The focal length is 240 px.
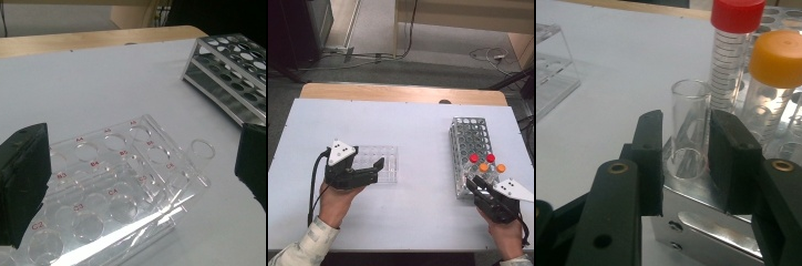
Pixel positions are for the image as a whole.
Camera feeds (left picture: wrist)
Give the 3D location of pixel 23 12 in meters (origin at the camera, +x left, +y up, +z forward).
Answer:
(0.937, 1.032, 1.999)

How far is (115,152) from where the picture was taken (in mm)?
176

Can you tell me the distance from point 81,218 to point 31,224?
27 mm

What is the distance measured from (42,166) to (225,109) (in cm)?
31.3

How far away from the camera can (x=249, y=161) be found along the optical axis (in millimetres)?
94

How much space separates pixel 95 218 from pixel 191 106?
0.26 metres

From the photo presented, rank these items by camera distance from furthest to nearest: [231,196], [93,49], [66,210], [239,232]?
1. [93,49]
2. [231,196]
3. [239,232]
4. [66,210]

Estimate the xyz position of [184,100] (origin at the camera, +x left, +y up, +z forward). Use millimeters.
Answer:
(-77, 49, 368)

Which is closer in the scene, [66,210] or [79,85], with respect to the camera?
[66,210]

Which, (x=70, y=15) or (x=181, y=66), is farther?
(x=70, y=15)

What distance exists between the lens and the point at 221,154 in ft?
0.99

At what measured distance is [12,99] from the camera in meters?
0.29

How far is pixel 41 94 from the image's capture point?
30.4 cm

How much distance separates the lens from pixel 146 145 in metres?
0.19

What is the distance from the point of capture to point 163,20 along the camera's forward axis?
1.92 meters

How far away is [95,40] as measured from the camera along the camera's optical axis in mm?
485

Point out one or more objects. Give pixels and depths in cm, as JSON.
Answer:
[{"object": "metal rack", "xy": [260, 71], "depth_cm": 31.8}]

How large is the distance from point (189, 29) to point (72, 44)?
341 mm
